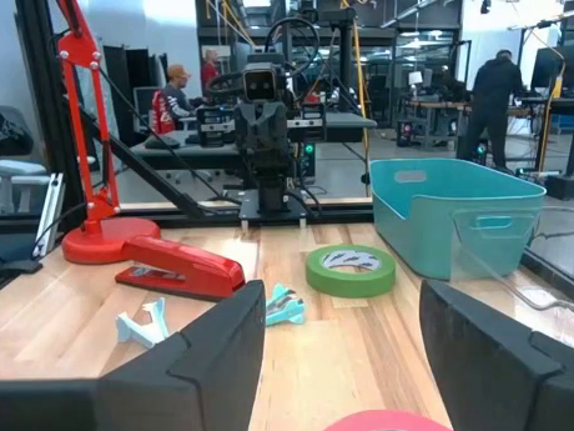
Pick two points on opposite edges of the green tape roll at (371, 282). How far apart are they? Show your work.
Actual span ~ 11.4 cm
Edge pixels: (306, 271), (394, 271)
Span in pixels = 394 - 306 = 88 px
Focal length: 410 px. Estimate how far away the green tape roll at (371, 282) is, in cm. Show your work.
Depth = focal length * actual span / span in pixels = 410 * 11.4 / 88 = 53.1 cm
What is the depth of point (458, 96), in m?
5.384
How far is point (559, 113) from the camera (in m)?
4.092
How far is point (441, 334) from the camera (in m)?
0.092
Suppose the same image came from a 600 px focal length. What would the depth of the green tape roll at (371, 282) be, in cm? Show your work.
Depth = focal length * actual span / span in pixels = 600 * 11.4 / 88 = 77.7 cm
